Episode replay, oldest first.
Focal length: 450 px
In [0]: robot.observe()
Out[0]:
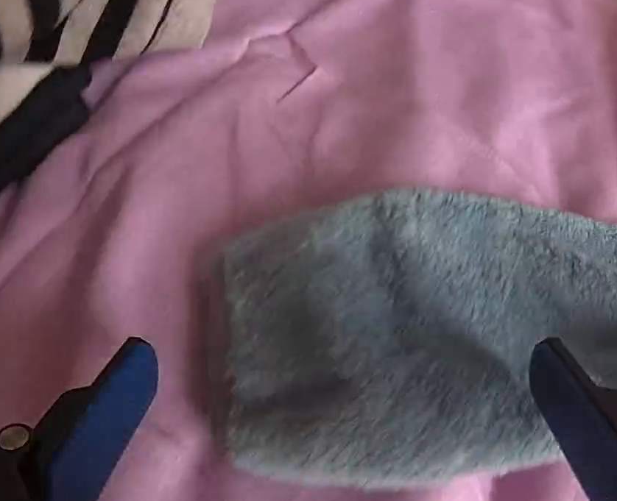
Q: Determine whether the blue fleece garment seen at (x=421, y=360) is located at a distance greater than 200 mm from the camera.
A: no
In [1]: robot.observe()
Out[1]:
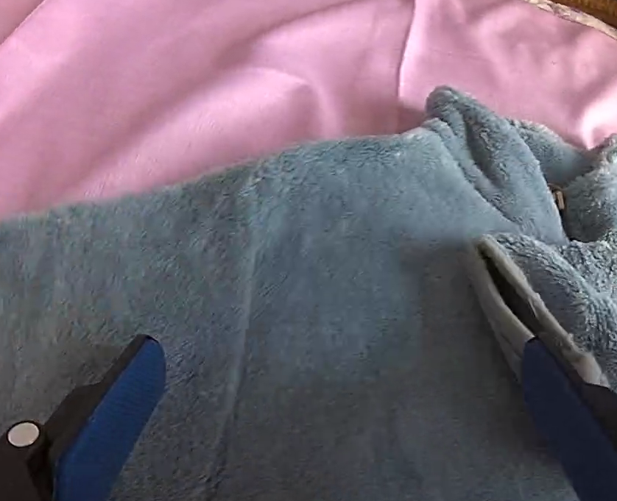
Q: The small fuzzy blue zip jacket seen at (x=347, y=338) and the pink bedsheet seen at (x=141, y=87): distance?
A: 170 mm
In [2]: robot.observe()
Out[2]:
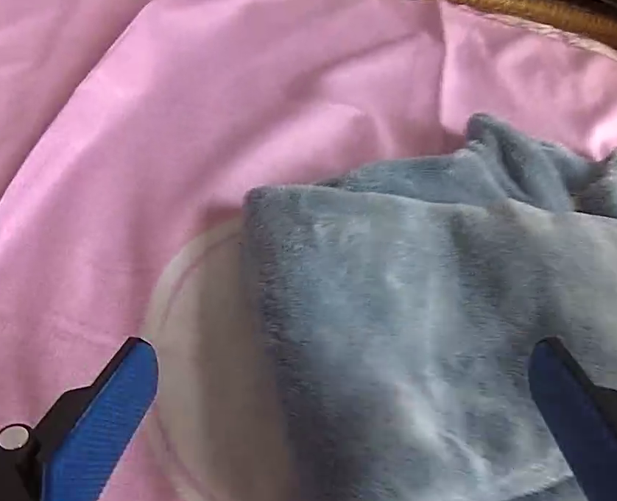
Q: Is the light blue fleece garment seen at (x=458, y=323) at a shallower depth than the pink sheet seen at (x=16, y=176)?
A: yes
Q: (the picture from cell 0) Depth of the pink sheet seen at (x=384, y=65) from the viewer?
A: 221 mm
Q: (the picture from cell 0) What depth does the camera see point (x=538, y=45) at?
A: 255 mm
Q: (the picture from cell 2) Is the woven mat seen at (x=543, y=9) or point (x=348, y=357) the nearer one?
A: point (x=348, y=357)
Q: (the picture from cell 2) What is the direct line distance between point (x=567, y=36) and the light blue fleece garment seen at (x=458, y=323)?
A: 415 mm
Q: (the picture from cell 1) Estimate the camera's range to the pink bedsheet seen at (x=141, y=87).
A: 217 mm
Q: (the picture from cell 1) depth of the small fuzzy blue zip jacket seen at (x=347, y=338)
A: 138 mm
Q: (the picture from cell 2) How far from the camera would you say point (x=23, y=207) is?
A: 198 mm
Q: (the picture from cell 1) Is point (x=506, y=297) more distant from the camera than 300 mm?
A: no
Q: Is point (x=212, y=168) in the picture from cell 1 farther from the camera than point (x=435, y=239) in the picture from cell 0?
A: yes
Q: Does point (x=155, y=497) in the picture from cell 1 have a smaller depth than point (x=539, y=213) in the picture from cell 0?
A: yes
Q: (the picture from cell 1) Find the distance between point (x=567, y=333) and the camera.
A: 120 mm
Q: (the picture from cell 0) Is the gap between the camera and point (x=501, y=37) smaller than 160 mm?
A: no
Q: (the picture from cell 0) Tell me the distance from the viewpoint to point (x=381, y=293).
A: 138 mm
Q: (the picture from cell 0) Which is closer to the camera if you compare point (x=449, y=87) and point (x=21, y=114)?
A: point (x=21, y=114)
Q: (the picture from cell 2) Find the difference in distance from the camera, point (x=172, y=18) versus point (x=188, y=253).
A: 113 mm
